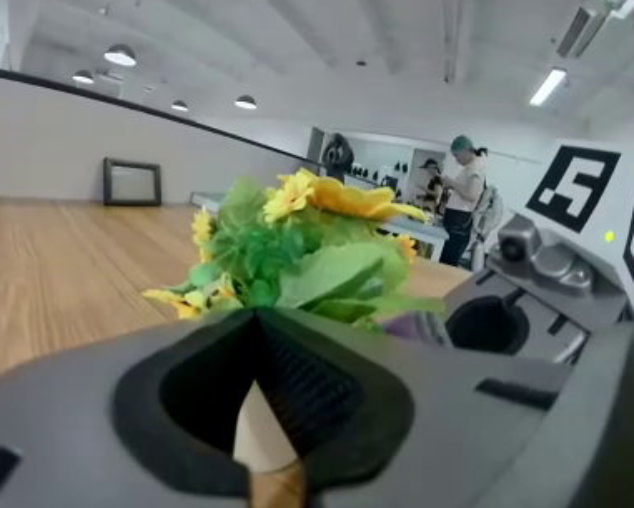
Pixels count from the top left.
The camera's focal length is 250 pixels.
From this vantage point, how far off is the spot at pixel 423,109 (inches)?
184.2 in
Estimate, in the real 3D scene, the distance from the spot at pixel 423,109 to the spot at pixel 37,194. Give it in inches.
234.4 in
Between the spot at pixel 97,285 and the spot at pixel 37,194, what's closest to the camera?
The spot at pixel 97,285
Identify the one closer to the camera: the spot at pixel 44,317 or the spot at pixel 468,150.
The spot at pixel 44,317
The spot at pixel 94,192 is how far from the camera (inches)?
16.3 in
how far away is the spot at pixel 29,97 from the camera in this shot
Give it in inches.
8.1 in
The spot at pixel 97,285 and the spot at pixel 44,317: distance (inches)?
2.9 in
